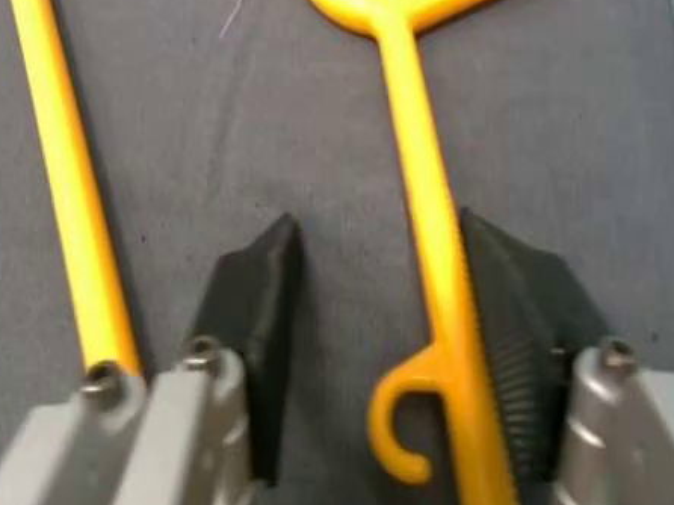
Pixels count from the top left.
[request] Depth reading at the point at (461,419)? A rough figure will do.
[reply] 13 cm
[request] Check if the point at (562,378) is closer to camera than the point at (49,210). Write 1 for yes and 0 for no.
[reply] 1
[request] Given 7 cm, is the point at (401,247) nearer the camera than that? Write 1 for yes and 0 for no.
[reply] 0
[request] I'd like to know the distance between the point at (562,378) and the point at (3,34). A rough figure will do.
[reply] 19 cm
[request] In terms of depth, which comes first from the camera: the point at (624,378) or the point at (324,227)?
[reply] The point at (624,378)
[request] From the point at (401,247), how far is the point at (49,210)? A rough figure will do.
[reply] 11 cm
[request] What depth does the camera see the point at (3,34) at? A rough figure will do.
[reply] 16 cm
